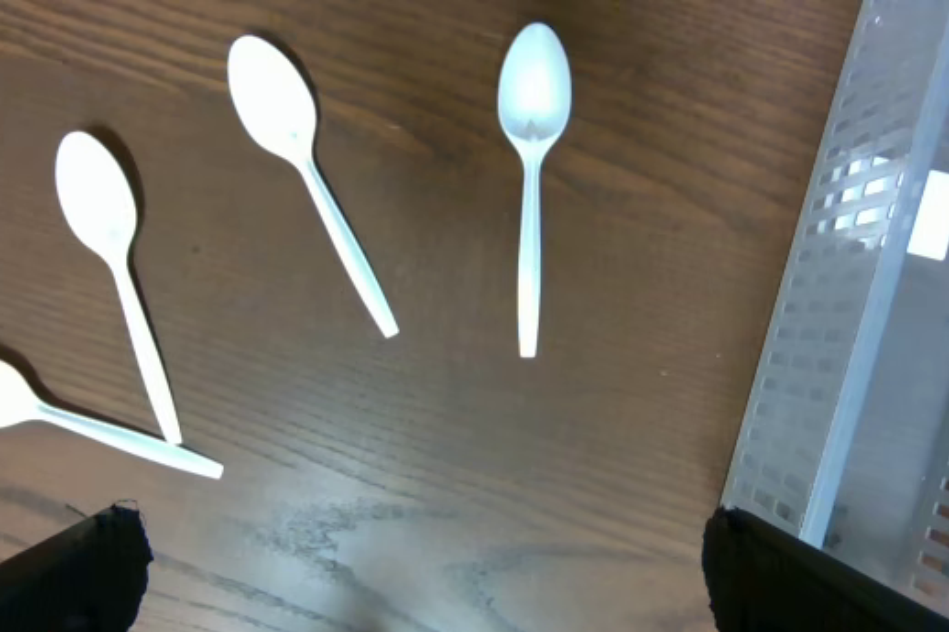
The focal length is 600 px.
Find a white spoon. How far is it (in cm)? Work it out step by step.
Pixel: (94, 193)
Opposite edges: (74, 132), (178, 445)
Size in pixels = sqrt((178 - 74)^2 + (445 - 132)^2) = 330 px
Real size ≈ 17.1 cm
Depth = focal length * real size / size in pixels = 600 * 17.1 / 330 = 31.1 cm
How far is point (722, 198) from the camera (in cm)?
31.3
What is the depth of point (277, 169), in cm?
31.4
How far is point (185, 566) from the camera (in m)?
0.323
